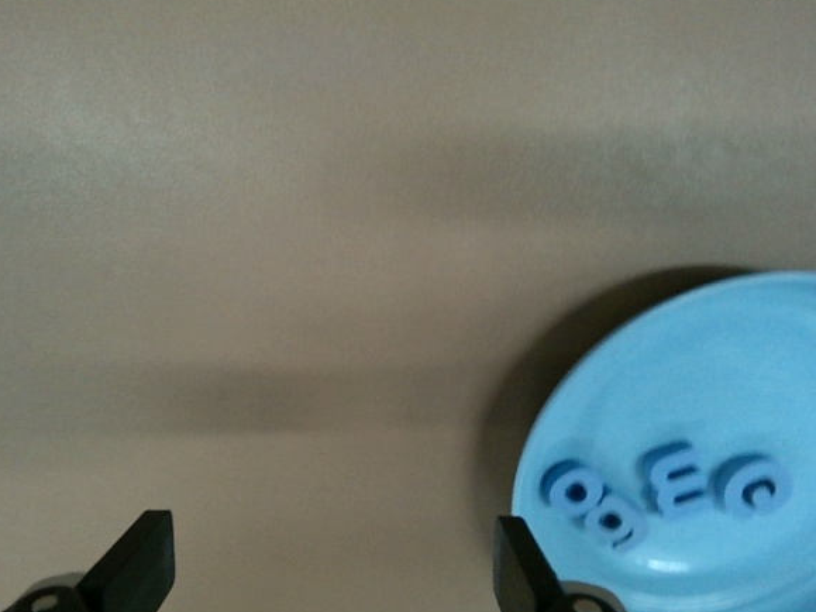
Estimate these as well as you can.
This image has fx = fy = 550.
Horizontal and vertical move so the jaws point at the blue plate at (703,371)?
(A) 16.3 cm left; 3.8 cm up (B) 16.3 cm right; 3.8 cm down (C) 16.3 cm right; 3.8 cm up (D) 16.3 cm left; 3.8 cm down
-> (C)
For this image, determine the depth of the blue plate at (703,371).
(A) 6.4 cm (B) 10.0 cm (C) 24.8 cm (D) 15.8 cm
-> (C)
